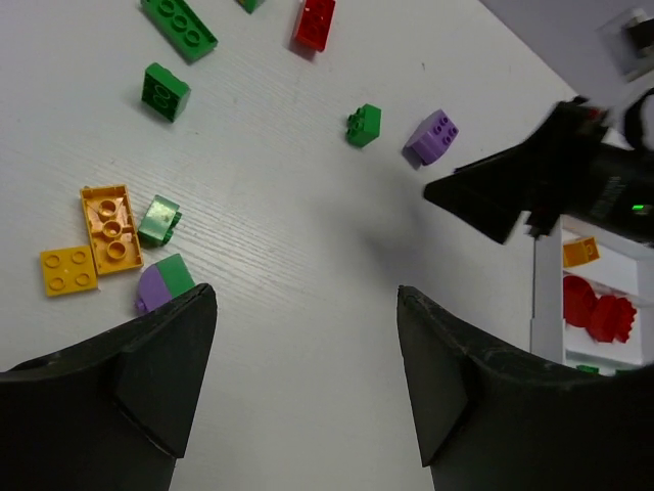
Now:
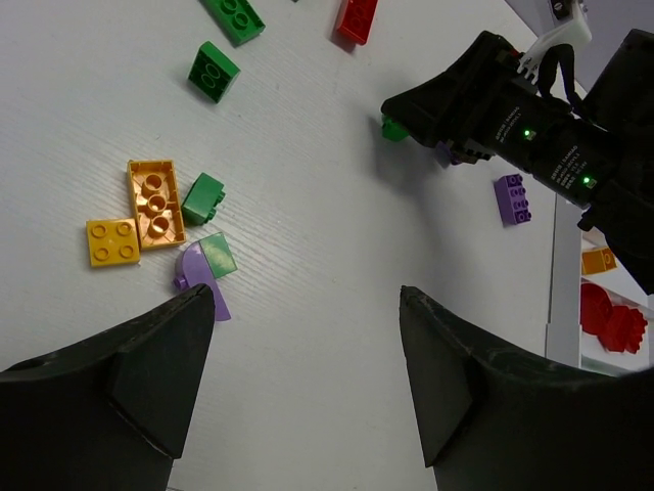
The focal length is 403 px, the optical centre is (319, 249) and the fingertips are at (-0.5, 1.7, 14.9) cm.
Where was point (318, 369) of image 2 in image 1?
[292, 383]
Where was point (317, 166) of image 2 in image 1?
[281, 178]
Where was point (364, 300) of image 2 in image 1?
[338, 310]
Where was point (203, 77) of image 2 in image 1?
[155, 97]
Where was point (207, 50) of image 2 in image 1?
[154, 72]
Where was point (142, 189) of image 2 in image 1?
[98, 215]
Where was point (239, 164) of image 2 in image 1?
[198, 182]
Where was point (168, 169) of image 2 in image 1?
[122, 193]
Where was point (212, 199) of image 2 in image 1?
[168, 221]
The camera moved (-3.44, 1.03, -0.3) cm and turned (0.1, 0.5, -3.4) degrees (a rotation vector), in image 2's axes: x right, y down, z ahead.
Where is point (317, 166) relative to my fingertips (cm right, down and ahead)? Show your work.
In image 1: (281, 178)
Lens distortion: small
Corrected for the turn = (281, 178) rotated by (-0.1, -0.5, 3.4) degrees = (282, 176)
Parallax in x = 282 − 317 = -35 px
Pixels from centre = 282 − 319 = -37 px
Depth = (focal length × move right − pixels from centre × move ahead) ÷ parallax = (403 × (-3.44) − (-37) × (-0.3)) ÷ (-35) = (-1386.32 − 11.1) ÷ (-35) = -1397.42 ÷ (-35) = 39.9 cm
Right of the camera = (x − centre x) × depth ÷ focal length = (317 − 319) × 39.9 ÷ 403 = -0.2 cm
Down from the camera = (y − centre y) × depth ÷ focal length = (166 − 249) × 39.9 ÷ 403 = -8.2 cm
Offset = (right, down, depth) − fingertips = (-0.2, -8.2, 39.9) − (-0.5, 1.7, 14.9) = (0.3, -9.9, 25.0) cm
Would closing now pinch that exact spot? no
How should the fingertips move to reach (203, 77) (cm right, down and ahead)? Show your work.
In image 1: (155, 97)
Lens distortion: small
Corrected for the turn = (155, 97) rotated by (-0.1, -0.5, 3.4) degrees = (160, 88)
Parallax in x = 160 − 203 = -43 px
Pixels from centre = 160 − 319 = -159 px
Depth = (focal length × move right − pixels from centre × move ahead) ÷ parallax = (403 × (-3.44) − (-159) × (-0.3)) ÷ (-43) = (-1386.32 − 47.7) ÷ (-43) = -1434.02 ÷ (-43) = 33.3 cm
Right of the camera = (x − centre x) × depth ÷ focal length = (203 − 319) × 33.3 ÷ 403 = -9.6 cm
Down from the camera = (y − centre y) × depth ÷ focal length = (77 − 249) × 33.3 ÷ 403 = -14.2 cm
Offset = (right, down, depth) − fingertips = (-9.6, -14.2, 33.3) − (-0.5, 1.7, 14.9) = (-9.1, -15.9, 18.4) cm
Would closing now pinch that exact spot? no
